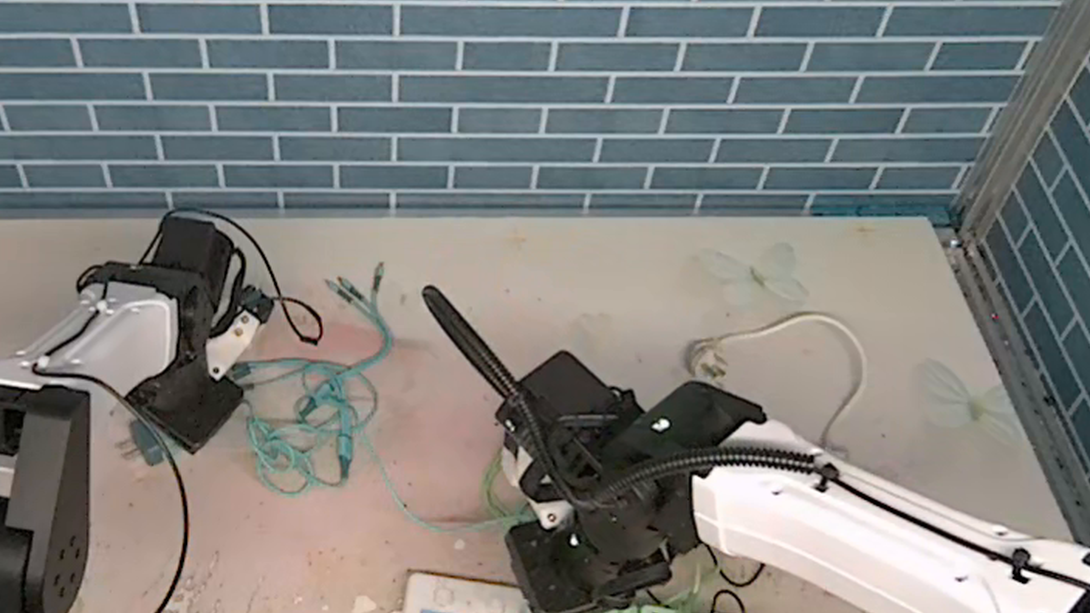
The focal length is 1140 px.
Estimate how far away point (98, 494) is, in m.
1.02
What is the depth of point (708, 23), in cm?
108.9
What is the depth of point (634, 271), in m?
1.21
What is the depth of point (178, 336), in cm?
80.4
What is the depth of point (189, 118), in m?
1.18
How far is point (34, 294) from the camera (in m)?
1.18
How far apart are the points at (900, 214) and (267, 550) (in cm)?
79.6
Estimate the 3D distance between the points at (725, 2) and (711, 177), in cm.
22.6
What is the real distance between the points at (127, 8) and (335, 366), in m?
0.40
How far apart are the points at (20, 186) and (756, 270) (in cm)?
80.1
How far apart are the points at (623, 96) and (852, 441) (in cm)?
40.4
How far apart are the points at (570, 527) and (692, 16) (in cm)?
56.8
